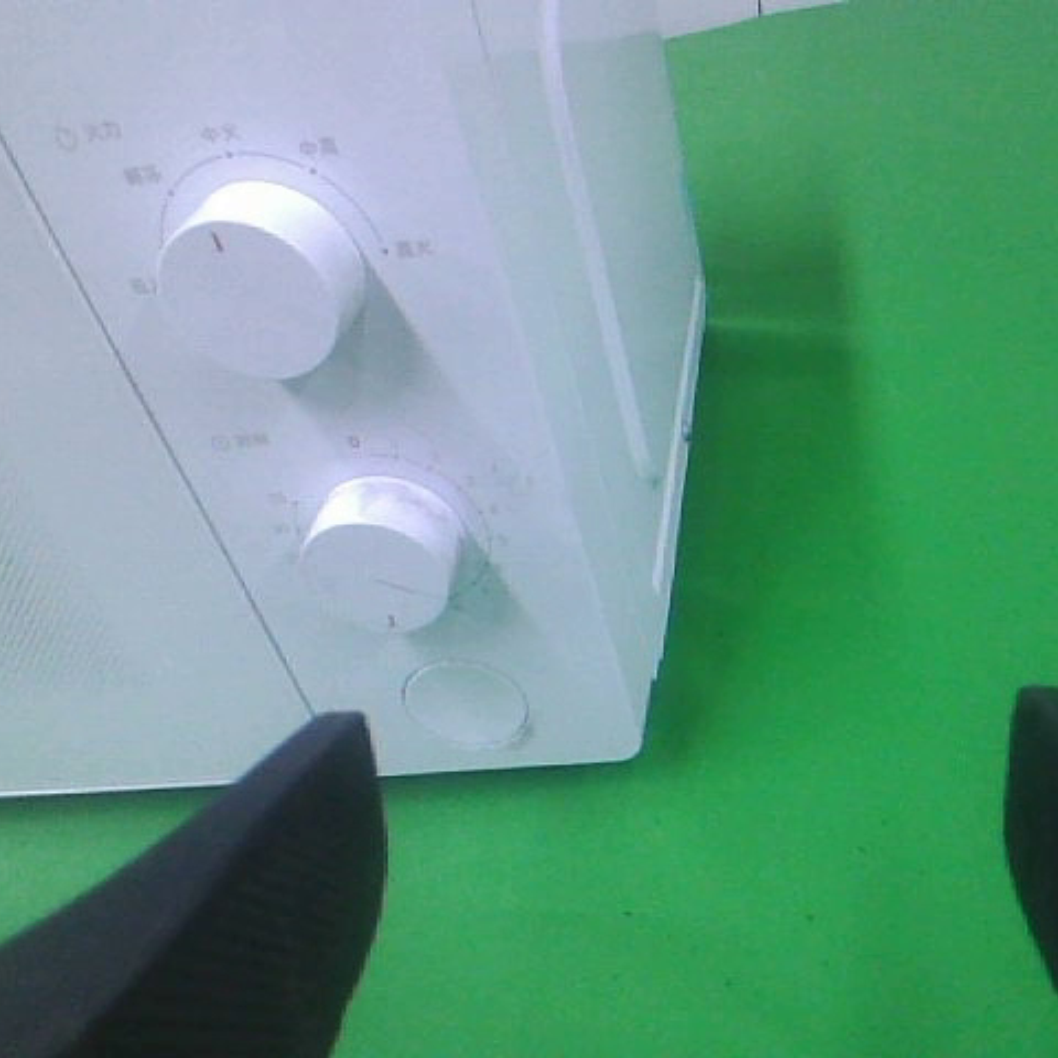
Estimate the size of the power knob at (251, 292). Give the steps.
Real span ≈ 4.0 cm
Edge pixels: (206, 355), (317, 201)
Span in the image = sqrt((317 - 206)^2 + (355 - 201)^2) = 190 px
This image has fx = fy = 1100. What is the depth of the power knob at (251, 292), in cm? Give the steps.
Distance from the camera = focal length * real span / span in the image = 1100 * 4.0 / 190 = 23.2 cm
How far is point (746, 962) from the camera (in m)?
0.285
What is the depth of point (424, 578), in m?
0.263
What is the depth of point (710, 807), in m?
0.324
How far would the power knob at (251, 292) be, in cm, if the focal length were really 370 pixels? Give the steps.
Distance from the camera = focal length * real span / span in the image = 370 * 4.0 / 190 = 7.8 cm
